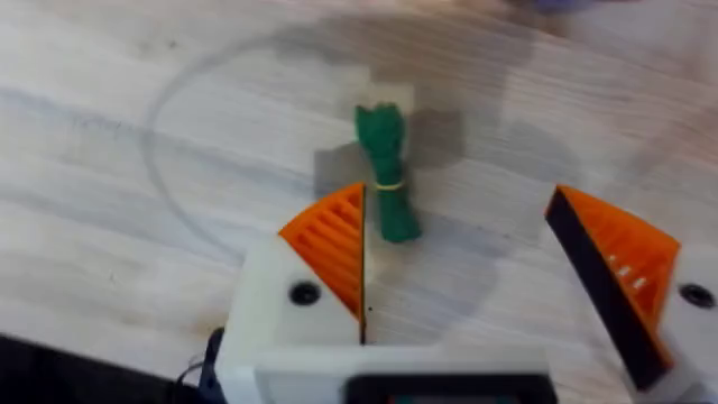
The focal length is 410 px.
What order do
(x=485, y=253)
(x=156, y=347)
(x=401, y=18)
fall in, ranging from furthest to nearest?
(x=156, y=347) → (x=485, y=253) → (x=401, y=18)

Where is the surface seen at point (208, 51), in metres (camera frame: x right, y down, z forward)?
(-0.106, -0.111, 0.294)

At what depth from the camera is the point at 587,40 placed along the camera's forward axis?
0.280m

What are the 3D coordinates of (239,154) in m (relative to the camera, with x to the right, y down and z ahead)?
(-0.087, -0.039, 0.305)

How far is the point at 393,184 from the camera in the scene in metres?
0.280

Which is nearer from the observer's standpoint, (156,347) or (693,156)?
(693,156)

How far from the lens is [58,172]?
315mm

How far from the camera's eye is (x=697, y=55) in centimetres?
27.8

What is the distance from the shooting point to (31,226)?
32.5cm

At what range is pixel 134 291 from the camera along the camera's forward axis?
33.2 centimetres

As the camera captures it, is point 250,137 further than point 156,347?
No

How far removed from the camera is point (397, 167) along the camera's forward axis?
28.0 cm

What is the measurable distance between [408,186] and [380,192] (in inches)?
1.18

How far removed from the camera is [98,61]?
0.299 metres

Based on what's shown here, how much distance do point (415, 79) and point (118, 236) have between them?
259 mm

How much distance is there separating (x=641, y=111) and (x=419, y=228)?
0.175 metres

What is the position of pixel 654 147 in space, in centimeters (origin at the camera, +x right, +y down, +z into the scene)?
(21.2, -4.2, 29.0)

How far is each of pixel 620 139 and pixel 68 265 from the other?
43.3 cm

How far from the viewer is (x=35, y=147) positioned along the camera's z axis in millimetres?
313

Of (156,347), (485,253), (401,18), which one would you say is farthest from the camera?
(156,347)

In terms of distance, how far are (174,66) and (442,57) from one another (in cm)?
19.3

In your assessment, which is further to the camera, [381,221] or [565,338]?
[565,338]

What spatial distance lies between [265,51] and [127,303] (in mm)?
230
